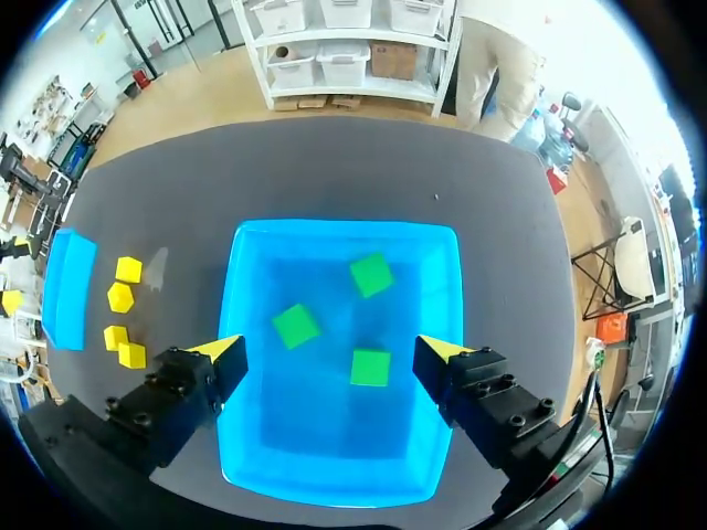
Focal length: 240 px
**What's the distance from my viewpoint to the point at (423, 195)?**
248 mm

**What's the distance from my viewpoint to the green cubes at (296, 325)?**
190 mm

**What's the distance from my viewpoint to the point at (402, 215)?**
242 mm

**What's the distance from my viewpoint to the point at (504, 337)?**
196 mm

**What's the distance from my viewpoint to the point at (276, 409)?**
190 mm

